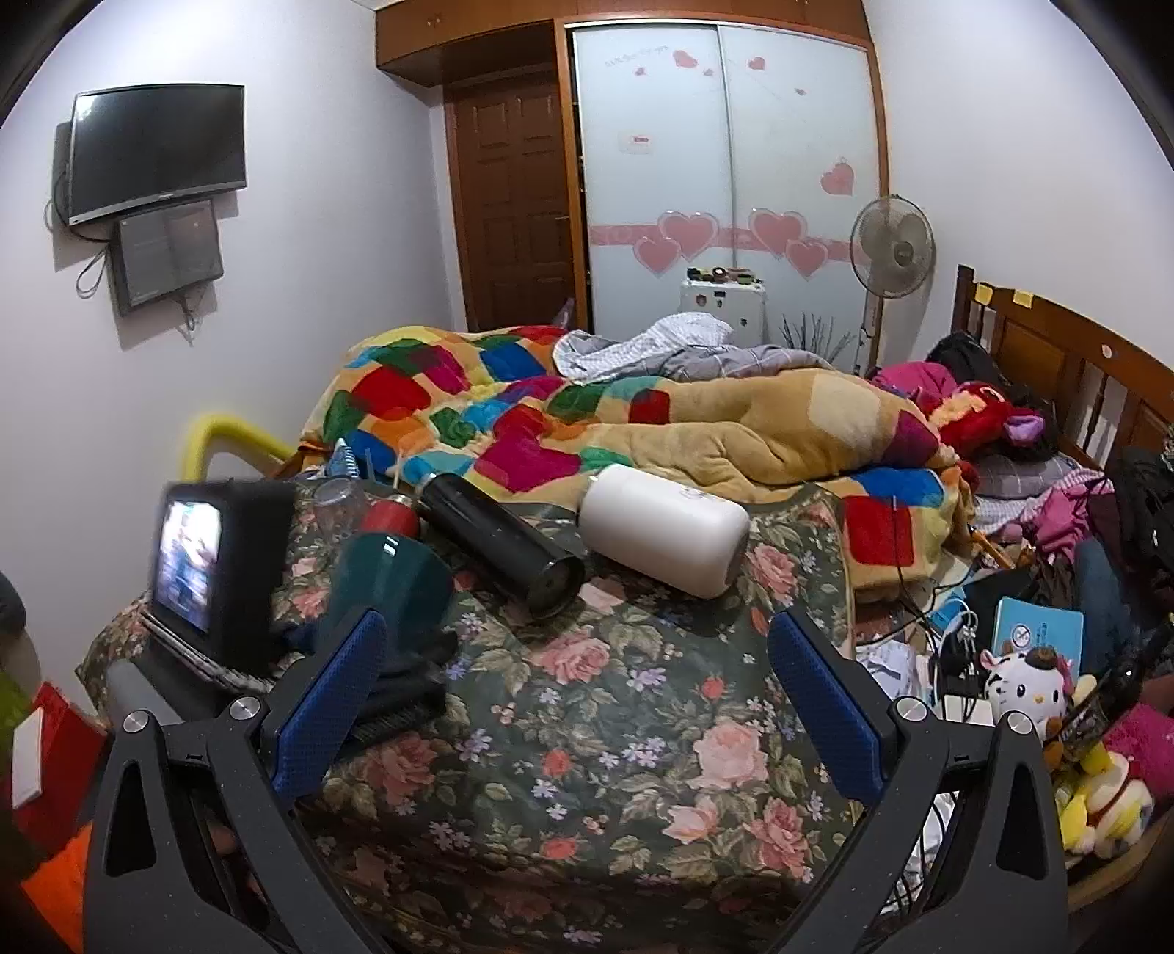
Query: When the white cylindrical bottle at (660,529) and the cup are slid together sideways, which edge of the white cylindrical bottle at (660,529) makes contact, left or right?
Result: left
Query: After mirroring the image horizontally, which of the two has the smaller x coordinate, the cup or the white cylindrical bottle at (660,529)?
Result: the white cylindrical bottle
